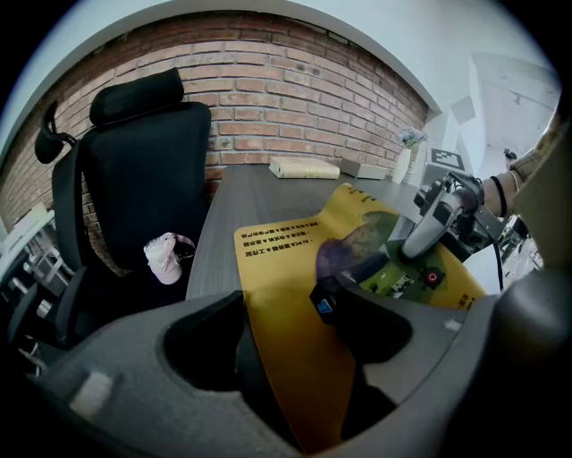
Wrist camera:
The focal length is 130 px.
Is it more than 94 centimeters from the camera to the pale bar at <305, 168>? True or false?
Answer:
false
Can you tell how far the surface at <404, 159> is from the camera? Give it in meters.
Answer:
It's about 0.582 meters away.
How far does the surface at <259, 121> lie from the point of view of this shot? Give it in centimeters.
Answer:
Estimated at 45.3 centimeters.
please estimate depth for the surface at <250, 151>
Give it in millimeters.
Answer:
Around 513 millimeters.
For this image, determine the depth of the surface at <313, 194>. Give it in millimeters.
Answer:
Depth: 318 millimeters.
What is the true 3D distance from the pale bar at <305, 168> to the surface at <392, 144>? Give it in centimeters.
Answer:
It comes to 80.1 centimeters.
